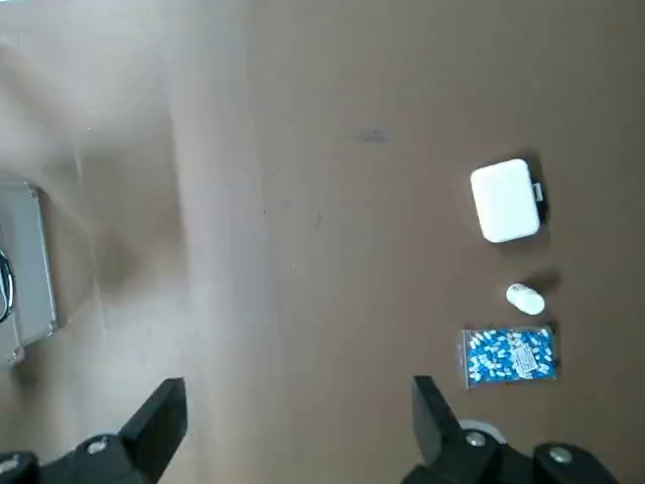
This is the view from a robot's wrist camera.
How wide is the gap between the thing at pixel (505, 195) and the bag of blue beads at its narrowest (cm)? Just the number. 13.4
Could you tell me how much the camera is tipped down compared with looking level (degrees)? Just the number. 81
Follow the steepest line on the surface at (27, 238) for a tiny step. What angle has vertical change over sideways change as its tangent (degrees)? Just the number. 87
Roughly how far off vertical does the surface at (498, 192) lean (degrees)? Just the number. 84
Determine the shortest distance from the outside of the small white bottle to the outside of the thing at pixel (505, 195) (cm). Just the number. 7.2
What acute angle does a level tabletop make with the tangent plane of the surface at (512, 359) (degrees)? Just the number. 2
